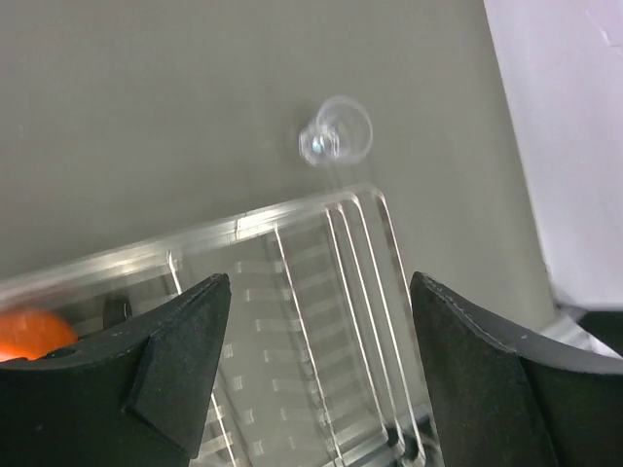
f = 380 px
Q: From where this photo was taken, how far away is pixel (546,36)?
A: 54.4 cm
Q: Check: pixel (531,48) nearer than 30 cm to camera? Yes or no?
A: No
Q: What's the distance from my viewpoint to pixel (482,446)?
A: 8.4 cm
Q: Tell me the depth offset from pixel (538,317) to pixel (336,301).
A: -14.1 cm
